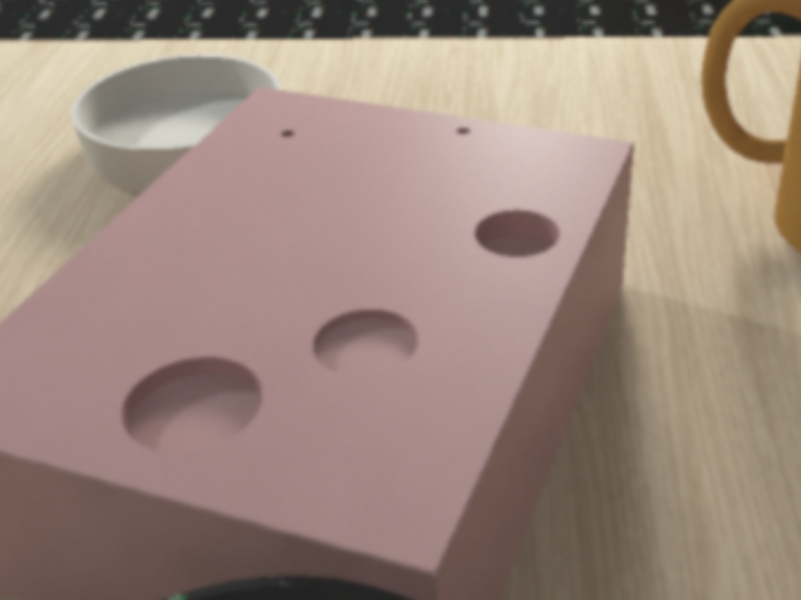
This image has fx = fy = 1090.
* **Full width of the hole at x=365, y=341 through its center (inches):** 1
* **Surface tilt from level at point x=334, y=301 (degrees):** 1
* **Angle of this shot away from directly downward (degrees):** 53
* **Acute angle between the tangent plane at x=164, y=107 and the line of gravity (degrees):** 88
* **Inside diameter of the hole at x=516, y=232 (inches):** 1
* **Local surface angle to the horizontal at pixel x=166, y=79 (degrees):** 83
